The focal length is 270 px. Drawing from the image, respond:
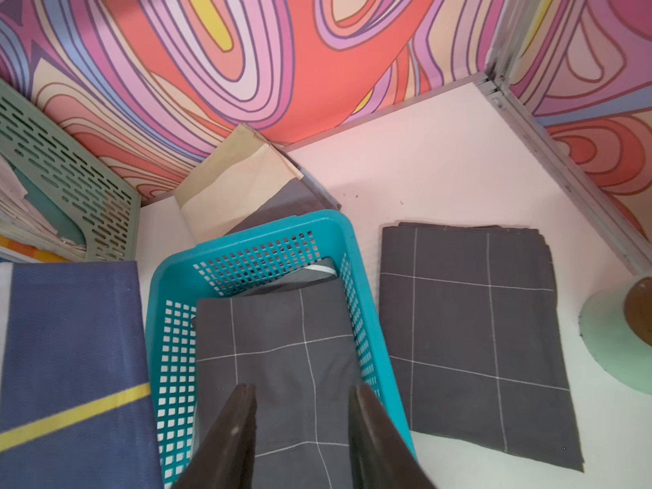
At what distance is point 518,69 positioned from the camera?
20.40 inches

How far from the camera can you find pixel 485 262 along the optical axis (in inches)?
15.02

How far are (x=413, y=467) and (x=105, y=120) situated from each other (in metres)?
0.58

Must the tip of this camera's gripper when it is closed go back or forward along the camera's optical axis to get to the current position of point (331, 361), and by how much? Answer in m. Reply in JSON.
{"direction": "forward", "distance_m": 0.215}

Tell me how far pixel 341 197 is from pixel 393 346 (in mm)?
237

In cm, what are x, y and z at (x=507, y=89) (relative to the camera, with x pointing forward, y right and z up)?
(52.6, 33.0, 26.5)

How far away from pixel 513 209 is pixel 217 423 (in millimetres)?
461

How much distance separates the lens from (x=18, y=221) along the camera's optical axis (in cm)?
32.0

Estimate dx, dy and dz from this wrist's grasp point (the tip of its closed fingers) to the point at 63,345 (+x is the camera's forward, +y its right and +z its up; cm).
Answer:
(6.7, -16.1, -0.9)

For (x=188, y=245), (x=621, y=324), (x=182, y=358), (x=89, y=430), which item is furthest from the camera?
(x=188, y=245)

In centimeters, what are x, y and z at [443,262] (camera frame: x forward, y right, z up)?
(38.9, 15.9, -2.3)

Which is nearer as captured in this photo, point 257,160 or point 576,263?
point 576,263

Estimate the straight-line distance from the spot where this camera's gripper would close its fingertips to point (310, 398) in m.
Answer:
0.23

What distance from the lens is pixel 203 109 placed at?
45.9 centimetres

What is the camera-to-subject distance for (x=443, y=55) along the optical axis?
1.688 feet

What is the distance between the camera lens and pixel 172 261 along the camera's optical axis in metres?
0.34

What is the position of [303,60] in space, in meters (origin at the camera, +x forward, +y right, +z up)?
(0.446, -0.039, 0.281)

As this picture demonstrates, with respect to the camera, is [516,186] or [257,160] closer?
[516,186]

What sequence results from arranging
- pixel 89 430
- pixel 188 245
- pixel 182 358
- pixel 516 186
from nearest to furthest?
pixel 89 430
pixel 182 358
pixel 516 186
pixel 188 245

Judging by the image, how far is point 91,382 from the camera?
166mm

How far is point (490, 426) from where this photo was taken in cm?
30.9

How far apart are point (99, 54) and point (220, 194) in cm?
24.1

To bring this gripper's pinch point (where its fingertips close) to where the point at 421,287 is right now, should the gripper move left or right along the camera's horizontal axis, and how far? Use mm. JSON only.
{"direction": "right", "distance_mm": 133}

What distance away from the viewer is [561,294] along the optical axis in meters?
0.35

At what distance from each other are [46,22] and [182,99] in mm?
167

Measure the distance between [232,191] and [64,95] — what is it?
0.27 metres

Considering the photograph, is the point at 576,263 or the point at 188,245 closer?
the point at 576,263
